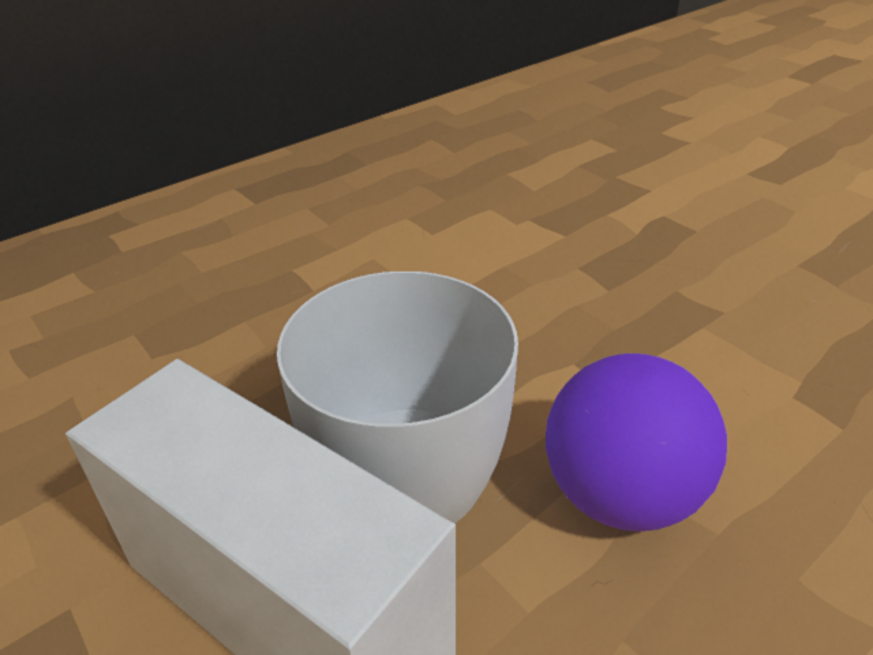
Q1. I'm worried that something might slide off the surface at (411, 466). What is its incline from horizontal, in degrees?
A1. 88 deg.

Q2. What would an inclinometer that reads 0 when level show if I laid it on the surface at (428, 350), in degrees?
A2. 83 deg.

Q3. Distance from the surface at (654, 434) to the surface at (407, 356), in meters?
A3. 0.12 metres.

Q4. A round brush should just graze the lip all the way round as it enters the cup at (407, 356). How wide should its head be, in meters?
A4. 0.08 metres.

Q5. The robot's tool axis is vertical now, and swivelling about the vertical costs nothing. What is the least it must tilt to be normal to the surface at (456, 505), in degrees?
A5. 77 deg.

